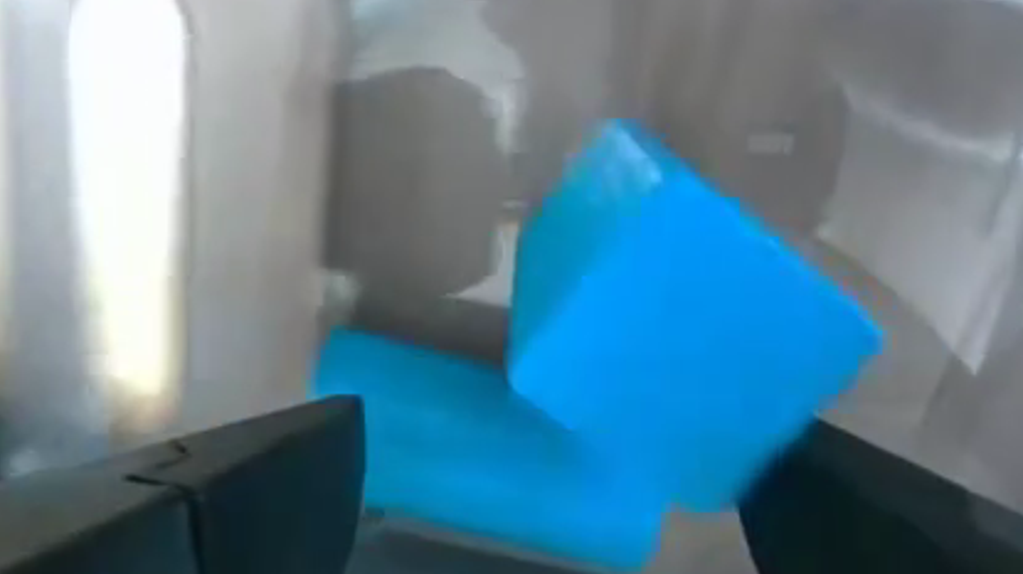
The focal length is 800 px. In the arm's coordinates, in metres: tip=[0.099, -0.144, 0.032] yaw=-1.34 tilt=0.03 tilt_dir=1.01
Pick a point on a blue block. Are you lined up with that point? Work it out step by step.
Blue block: pixel (691, 338)
Going straight down, the gripper lands at: (531, 316)
Offset right in the image: about 0.013 m
Offset up in the image: about 0.024 m (as if seen from straight overhead; perspective puts the point's pixel below the landing spot)
Image right, in the arm's axes = (cos(yaw), sin(yaw)) = (cos(-1.34), sin(-1.34)) = (0.229, -0.973)
Image up, in the arm's axes = (-sin(yaw), cos(yaw)) = (0.973, 0.229)
Move = offset right * image right + offset up * image up = 0.013 * (0.229, -0.973) + 0.024 * (0.973, 0.229) = (0.026, -0.007) m
Target = tip + move = (0.099, -0.144) + (0.026, -0.007) = (0.125, -0.151) m
Distance to move = sqrt(0.026^2 + (-0.007)^2) = 0.027 m
Lined up (within 0.02 m)? 0.027 >= 0.02, so no
